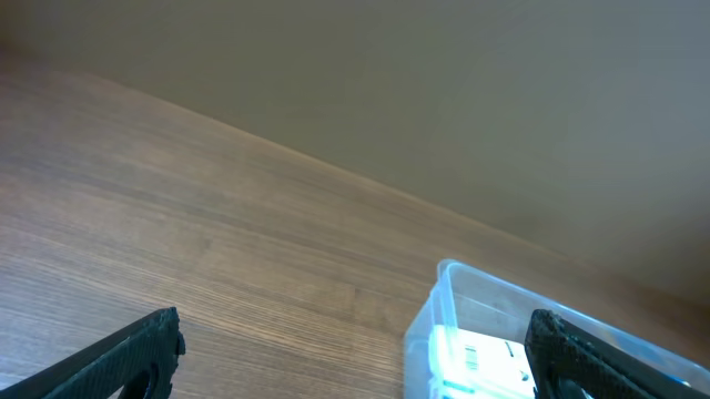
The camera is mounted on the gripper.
camera-to-point at <61, 26> distance: 0.529 meters
depth of the point at <555, 236>: 0.702 meters
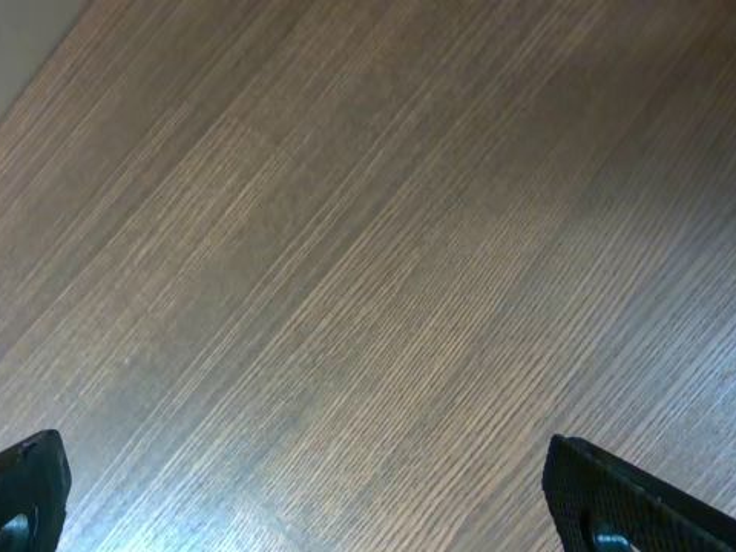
camera-to-point at <440, 105> distance: 0.299 meters
depth of the point at <719, 151>: 0.283 meters
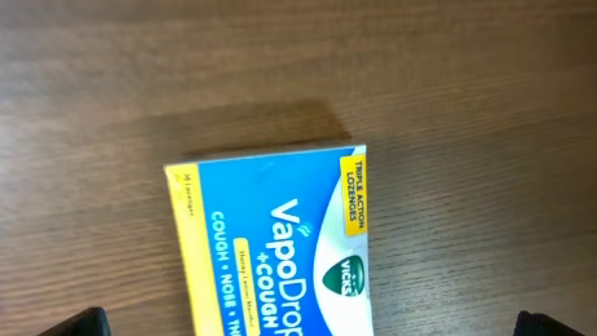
camera-to-point at <315, 217> distance: 0.177 meters
depth of the point at <499, 310>: 0.233 meters
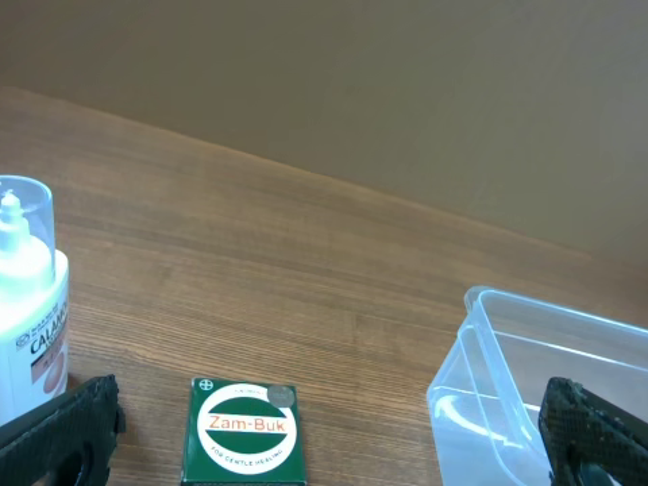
camera-to-point at <89, 388> distance: 0.087 meters
depth of the point at <258, 177>: 0.557 meters
